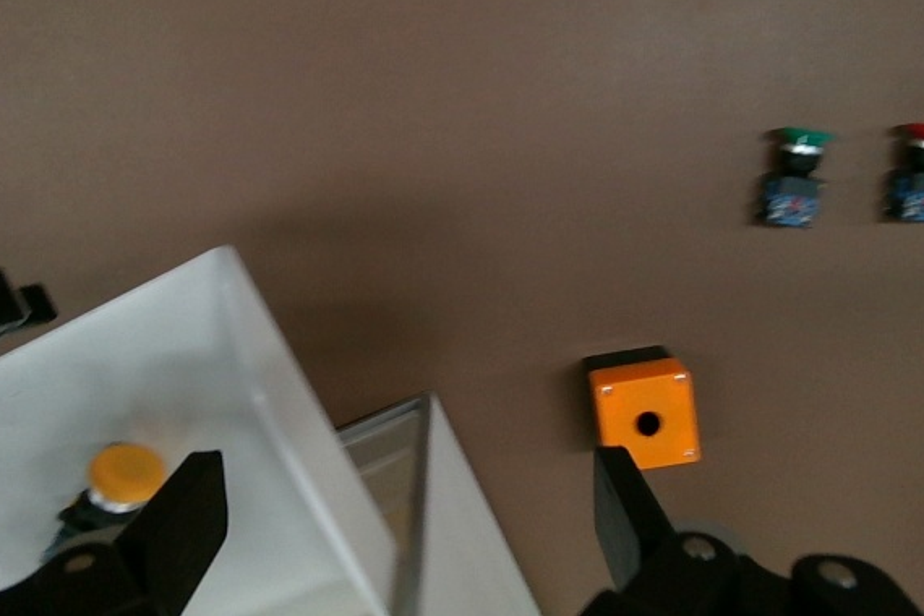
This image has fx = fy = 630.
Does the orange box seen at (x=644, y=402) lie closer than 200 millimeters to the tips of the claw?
No
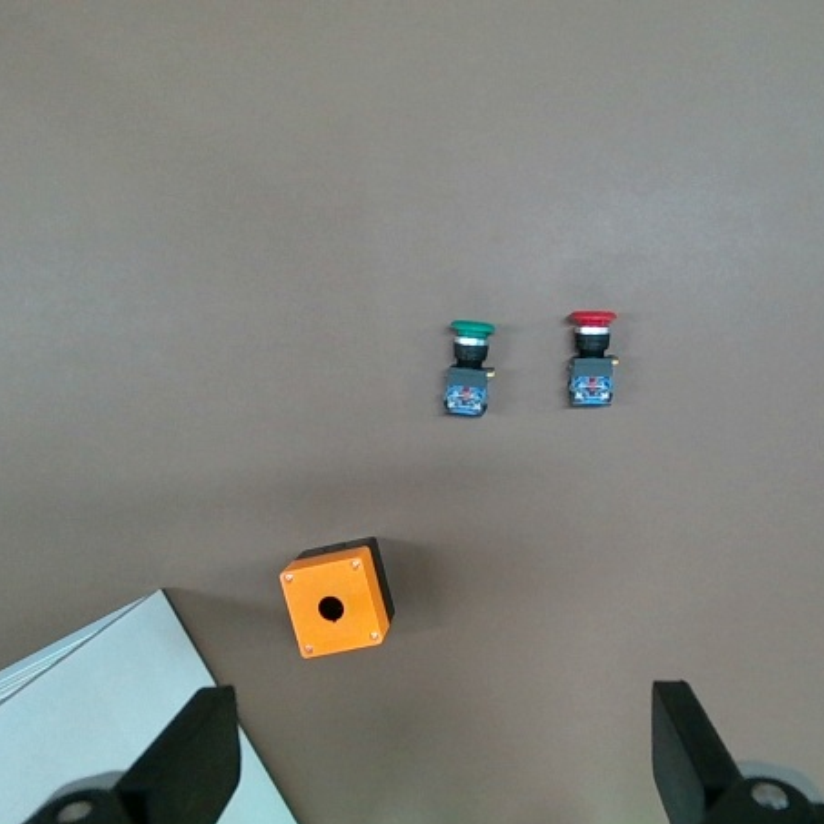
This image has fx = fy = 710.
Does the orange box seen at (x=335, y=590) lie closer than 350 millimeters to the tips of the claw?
No
